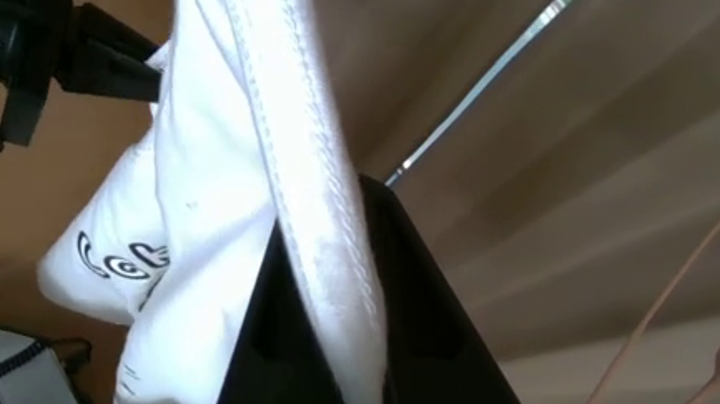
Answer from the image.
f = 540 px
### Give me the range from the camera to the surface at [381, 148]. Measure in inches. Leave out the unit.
41.8

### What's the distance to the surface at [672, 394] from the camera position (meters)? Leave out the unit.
0.746

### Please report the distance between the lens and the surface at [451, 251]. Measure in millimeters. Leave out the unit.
998

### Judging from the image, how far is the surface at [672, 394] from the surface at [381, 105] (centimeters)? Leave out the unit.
67.1

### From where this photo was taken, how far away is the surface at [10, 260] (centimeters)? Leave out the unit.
107.3

